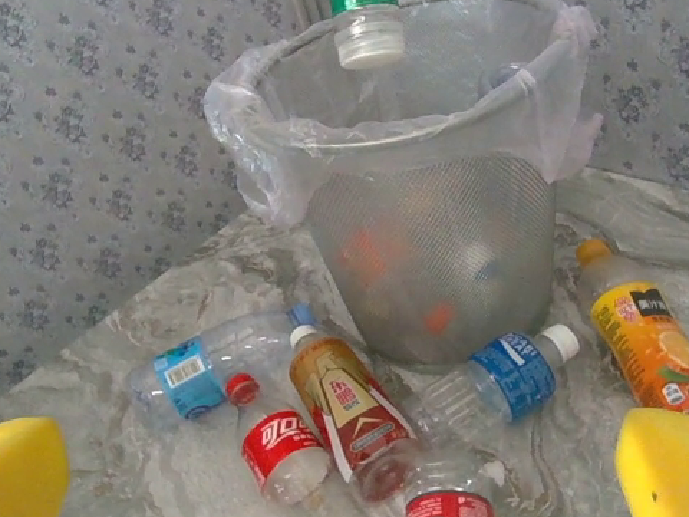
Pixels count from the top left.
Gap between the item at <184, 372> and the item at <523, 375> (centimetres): 24.4
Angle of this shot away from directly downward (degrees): 50
